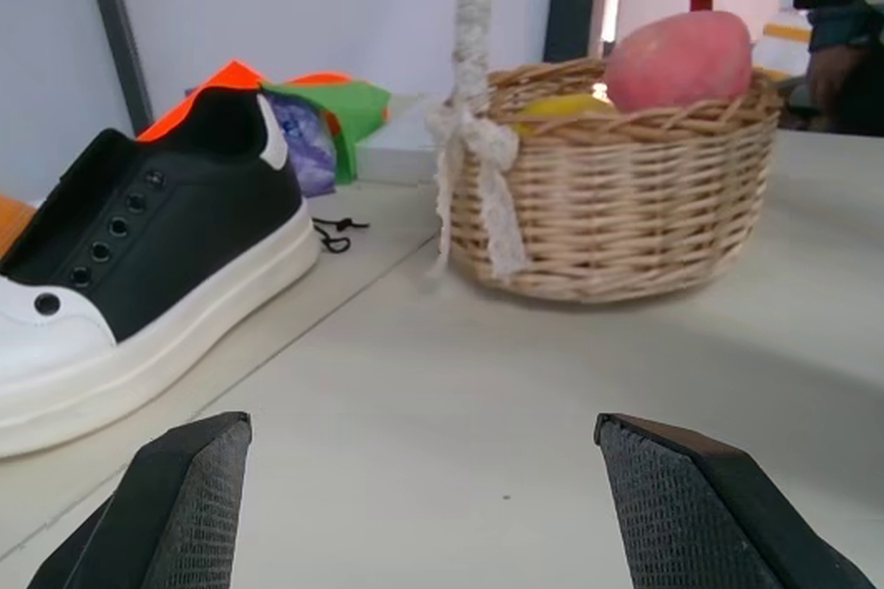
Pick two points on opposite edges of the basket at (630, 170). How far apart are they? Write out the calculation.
True size ~ 18.9 cm
Opposite edges: (430, 124), (761, 201)
Size in pixels = sqrt((761 - 430)**2 + (201 - 124)**2) = 340 px
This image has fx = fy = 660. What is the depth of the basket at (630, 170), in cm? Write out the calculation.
Distance from the camera = focal length * true size / size in pixels = 660 * 18.9 / 340 = 36.7 cm
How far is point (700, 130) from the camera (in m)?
0.316
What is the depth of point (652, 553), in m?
0.086
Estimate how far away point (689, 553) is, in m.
0.077
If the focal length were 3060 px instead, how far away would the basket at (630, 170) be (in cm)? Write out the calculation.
Distance from the camera = focal length * true size / size in pixels = 3060 * 18.9 / 340 = 170.1 cm
